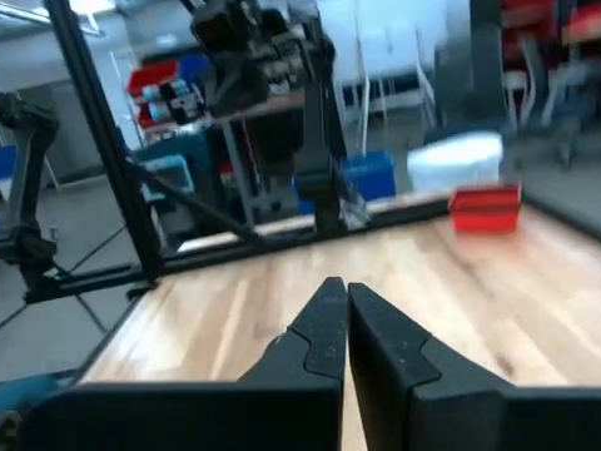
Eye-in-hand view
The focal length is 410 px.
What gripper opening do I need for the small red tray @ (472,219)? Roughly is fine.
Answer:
10 centimetres
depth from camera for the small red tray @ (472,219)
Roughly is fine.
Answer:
67 centimetres
